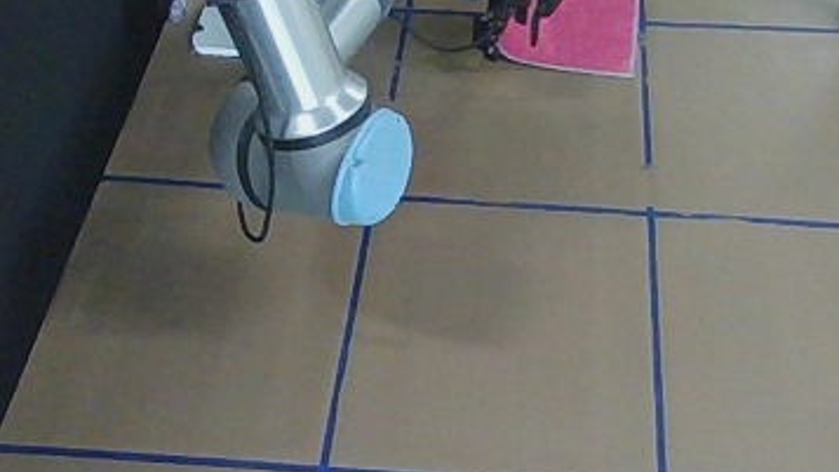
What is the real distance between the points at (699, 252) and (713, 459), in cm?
29.5
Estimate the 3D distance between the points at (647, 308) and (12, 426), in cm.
80.6
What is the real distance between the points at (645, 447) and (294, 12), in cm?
64.2
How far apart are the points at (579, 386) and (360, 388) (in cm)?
27.4
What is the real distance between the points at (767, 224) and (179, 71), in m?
0.944
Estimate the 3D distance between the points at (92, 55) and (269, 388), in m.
0.699
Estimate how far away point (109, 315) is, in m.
1.133
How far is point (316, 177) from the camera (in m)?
0.829
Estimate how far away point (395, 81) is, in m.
1.386
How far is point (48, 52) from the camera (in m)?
1.264
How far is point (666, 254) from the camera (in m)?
1.195
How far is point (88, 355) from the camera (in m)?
1.106
